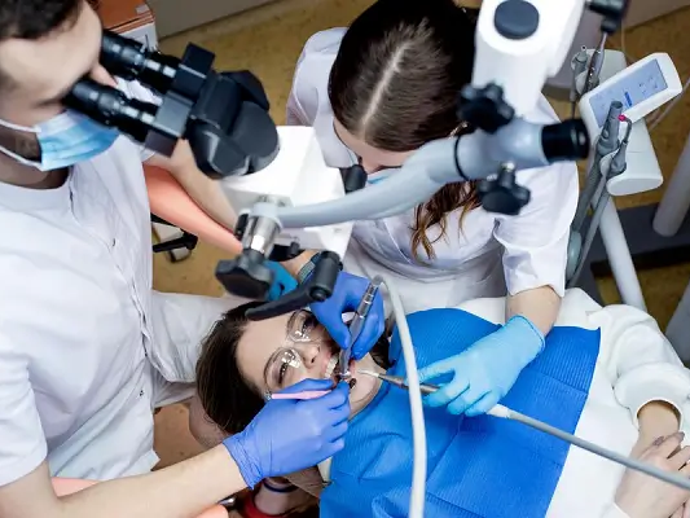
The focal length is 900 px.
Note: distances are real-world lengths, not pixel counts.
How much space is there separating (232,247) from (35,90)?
535mm

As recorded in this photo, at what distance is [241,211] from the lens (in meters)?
1.01

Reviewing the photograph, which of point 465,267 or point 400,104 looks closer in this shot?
point 400,104

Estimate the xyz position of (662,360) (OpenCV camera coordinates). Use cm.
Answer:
(56, 18, 158)

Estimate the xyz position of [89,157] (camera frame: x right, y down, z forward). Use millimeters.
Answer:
(-353, -141, 1254)

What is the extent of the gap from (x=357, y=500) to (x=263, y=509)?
21.7 inches

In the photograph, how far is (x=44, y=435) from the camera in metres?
1.47

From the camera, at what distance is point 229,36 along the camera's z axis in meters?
2.90

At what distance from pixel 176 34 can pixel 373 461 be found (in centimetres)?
178

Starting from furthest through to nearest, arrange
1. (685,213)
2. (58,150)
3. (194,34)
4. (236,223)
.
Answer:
(194,34) > (685,213) > (58,150) > (236,223)

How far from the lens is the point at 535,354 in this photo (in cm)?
157

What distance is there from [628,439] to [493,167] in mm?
801

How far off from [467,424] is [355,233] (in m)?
0.43

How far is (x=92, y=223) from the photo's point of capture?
1461 mm

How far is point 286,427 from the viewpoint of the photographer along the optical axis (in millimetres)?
1444

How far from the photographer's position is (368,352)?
1.59 meters

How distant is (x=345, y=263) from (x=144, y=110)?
0.90 meters

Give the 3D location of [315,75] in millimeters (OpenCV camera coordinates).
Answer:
(-55, -339, 1671)

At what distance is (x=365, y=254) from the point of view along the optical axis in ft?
6.13

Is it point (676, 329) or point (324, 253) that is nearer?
point (324, 253)

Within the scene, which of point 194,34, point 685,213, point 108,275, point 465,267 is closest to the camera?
point 108,275

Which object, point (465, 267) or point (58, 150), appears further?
point (465, 267)

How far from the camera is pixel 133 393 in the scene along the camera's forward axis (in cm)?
170
